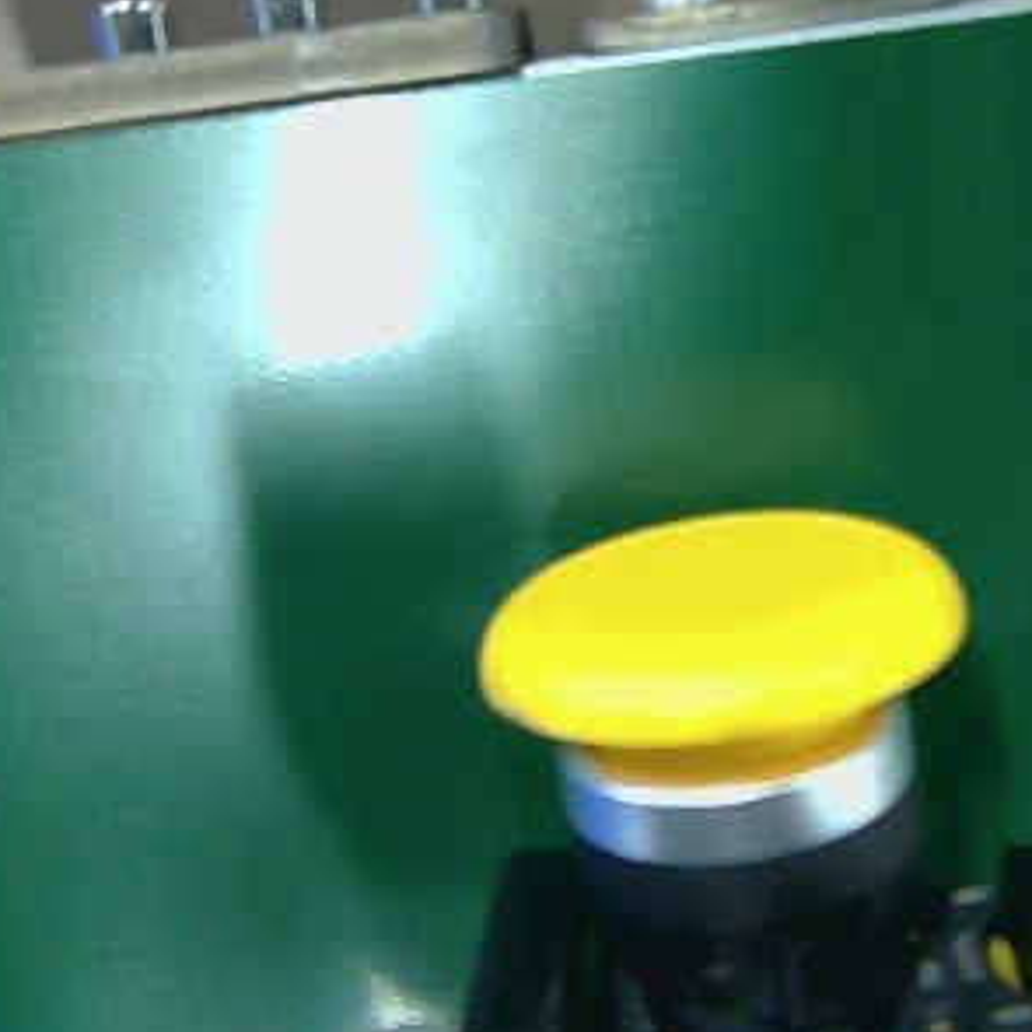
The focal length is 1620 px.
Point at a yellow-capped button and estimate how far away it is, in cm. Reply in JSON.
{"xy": [743, 631], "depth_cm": 13.5}
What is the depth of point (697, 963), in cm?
13.3
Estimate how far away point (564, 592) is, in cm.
14.5
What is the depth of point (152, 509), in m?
0.152
